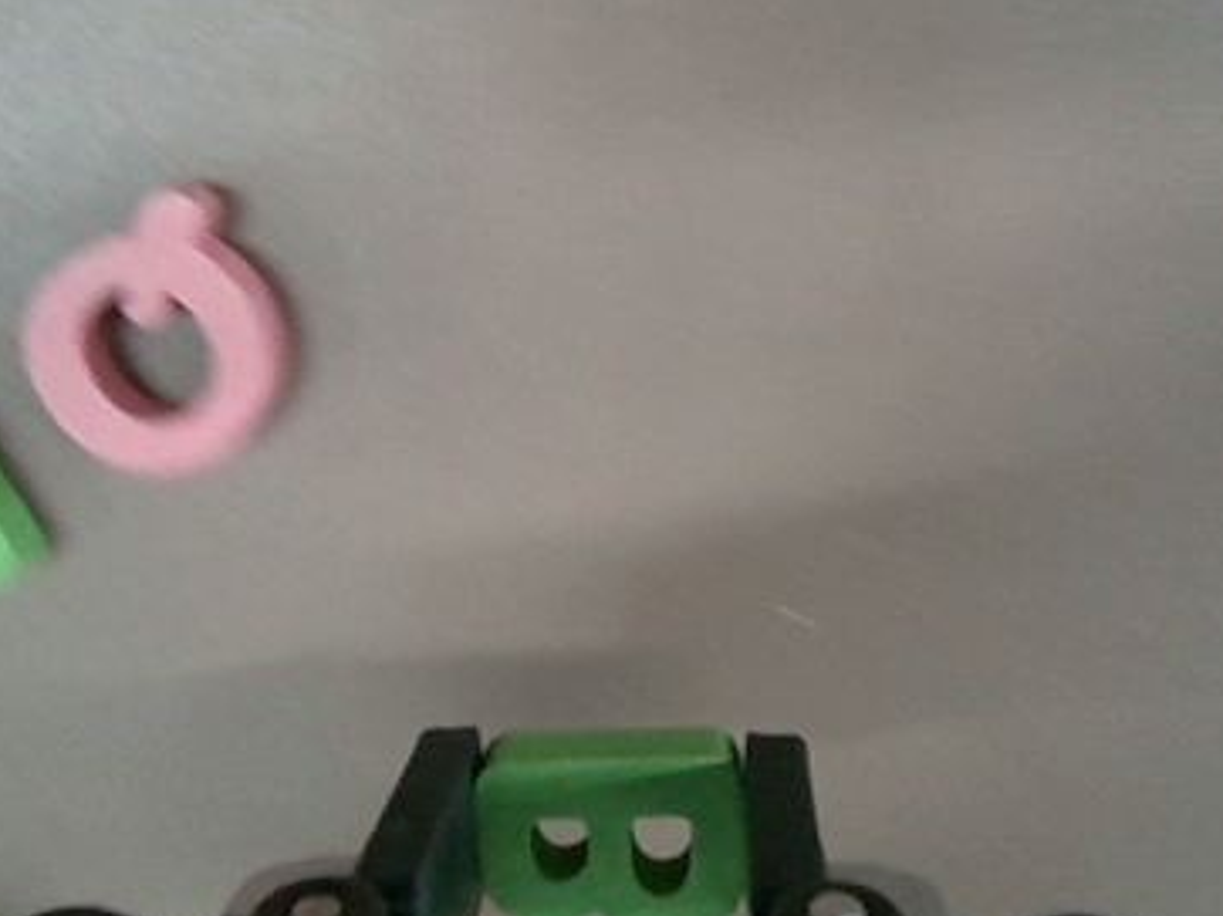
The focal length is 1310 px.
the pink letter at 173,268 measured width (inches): 1.4
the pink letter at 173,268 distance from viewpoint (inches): 6.7
